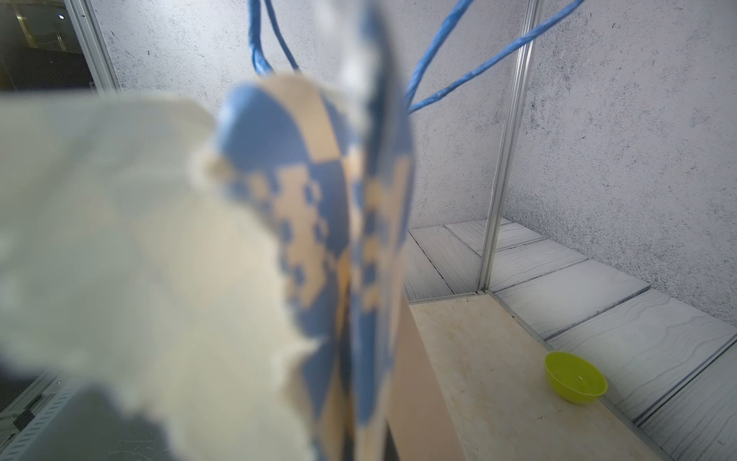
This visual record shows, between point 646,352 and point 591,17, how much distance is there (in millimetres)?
643

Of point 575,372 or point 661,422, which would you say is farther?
point 575,372

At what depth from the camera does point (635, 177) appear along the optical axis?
0.503 meters

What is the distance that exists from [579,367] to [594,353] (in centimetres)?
4.9

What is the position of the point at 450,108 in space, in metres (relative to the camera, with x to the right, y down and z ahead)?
(0.236, -0.350, 0.706)

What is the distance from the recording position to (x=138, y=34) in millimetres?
538

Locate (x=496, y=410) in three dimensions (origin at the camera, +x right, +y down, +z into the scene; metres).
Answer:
(0.272, 0.314, 0.530)

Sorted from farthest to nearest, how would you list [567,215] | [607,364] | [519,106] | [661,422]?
[519,106] > [567,215] > [607,364] > [661,422]

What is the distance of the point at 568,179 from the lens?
24.60 inches

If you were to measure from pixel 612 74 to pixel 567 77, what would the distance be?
93mm

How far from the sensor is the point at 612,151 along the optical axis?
0.534 meters

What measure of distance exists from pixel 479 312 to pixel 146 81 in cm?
101.7

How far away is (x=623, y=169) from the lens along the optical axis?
52.0 centimetres

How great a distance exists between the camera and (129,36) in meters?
0.538

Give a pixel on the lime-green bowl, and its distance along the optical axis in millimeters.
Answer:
(577, 377), 568 millimeters

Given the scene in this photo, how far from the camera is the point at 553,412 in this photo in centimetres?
52.0

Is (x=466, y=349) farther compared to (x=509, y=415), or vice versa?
(x=466, y=349)

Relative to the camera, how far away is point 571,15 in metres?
0.578
